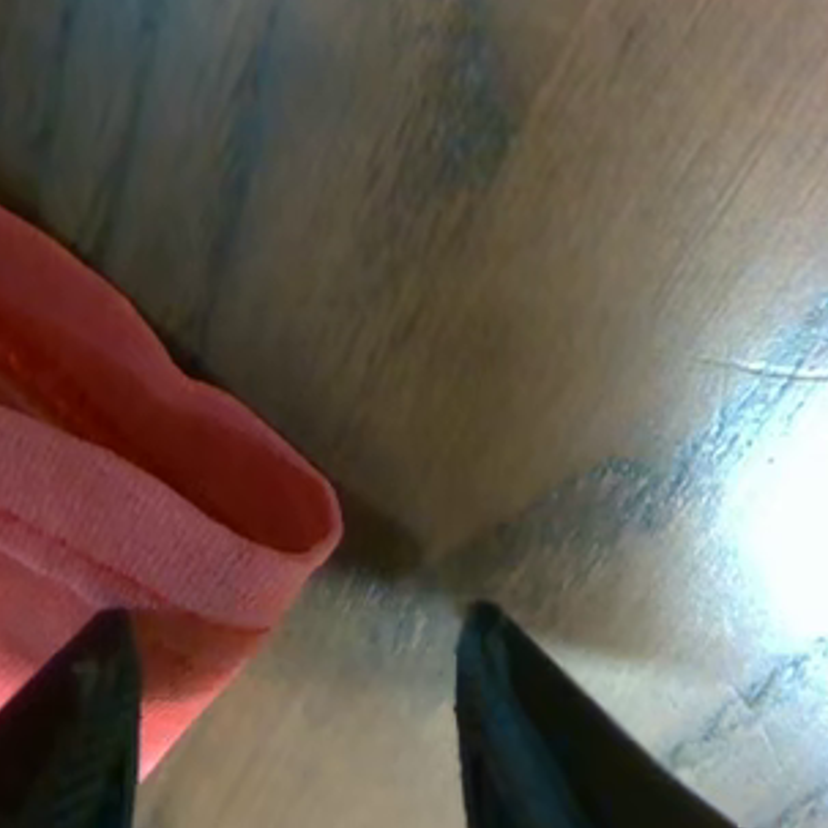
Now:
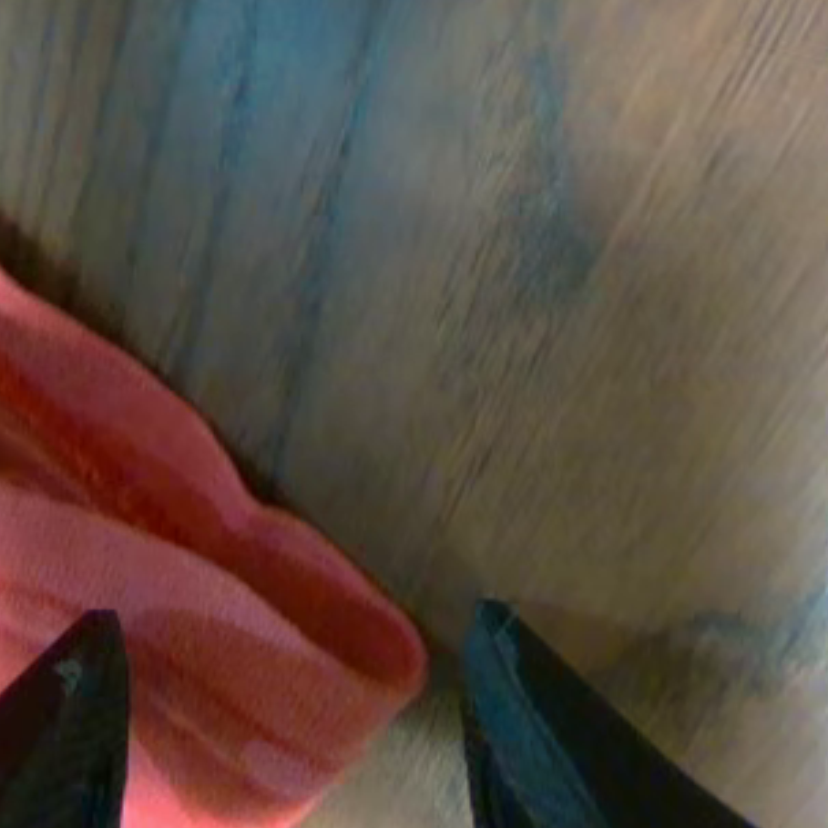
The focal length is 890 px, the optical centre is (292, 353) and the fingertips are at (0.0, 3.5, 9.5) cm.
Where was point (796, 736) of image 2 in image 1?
[680, 563]
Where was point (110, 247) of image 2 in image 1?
[23, 122]
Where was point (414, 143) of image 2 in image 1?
[341, 16]
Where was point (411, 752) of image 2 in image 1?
[333, 610]
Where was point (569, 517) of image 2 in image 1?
[488, 378]
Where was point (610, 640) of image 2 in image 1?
[522, 489]
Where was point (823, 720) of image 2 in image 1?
[703, 546]
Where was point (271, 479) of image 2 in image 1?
[197, 355]
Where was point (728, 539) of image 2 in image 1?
[628, 391]
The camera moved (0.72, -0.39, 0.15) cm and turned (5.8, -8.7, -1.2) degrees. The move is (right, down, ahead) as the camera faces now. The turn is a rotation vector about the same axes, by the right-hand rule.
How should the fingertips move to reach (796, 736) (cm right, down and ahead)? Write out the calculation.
In image 1: (680, 563)
Lens distortion: small
Corrected for the turn = (680, 563) rotated by (-5.8, 8.7, 1.2) degrees = (864, 694)
Disparity in x = 864 − 796 = 68 px
Pixels from centre = 864 − 292 = 572 px
Depth = (focal length × move right − pixels from centre × move ahead) ÷ disparity = (890 × 0.72 − 572 × 0.15) ÷ 68 = (640.8 − 85.8) ÷ 68 = 555 ÷ 68 = 8.2 cm
Right of the camera = (x − centre x) × depth ÷ focal length = (796 − 292) × 8.2 ÷ 890 = 4.6 cm
Down from the camera = (y − centre y) × depth ÷ focal length = (736 − 353) × 8.2 ÷ 890 = 3.5 cm
Offset = (right, down, depth) − fingertips = (4.6, 3.5, 8.2) − (0.0, 3.5, 9.5) = (4.6, 0.0, -1.3) cm
Between the fingers? maybe
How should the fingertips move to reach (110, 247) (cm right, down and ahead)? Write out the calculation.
In image 1: (23, 122)
Lens distortion: small
Corrected for the turn = (23, 122) rotated by (-5.8, 8.7, 1.2) degrees = (173, 218)
Disparity in x = 173 − 110 = 63 px
Pixels from centre = 173 − 292 = -119 px
Depth = (focal length × move right − pixels from centre × move ahead) ÷ disparity = (890 × 0.72 − (-119) × 0.15) ÷ 63 = (640.8 − (-17.85)) ÷ 63 = 658.65 ÷ 63 = 10.5 cm
Right of the camera = (x − centre x) × depth ÷ focal length = (110 − 292) × 10.5 ÷ 890 = -2.1 cm
Down from the camera = (y − centre y) × depth ÷ focal length = (247 − 353) × 10.5 ÷ 890 = -1.3 cm
Offset = (right, down, depth) − fingertips = (-2.1, -1.3, 10.5) − (0.0, 3.5, 9.5) = (-2.1, -4.8, 1.0) cm
Between the fingers? no
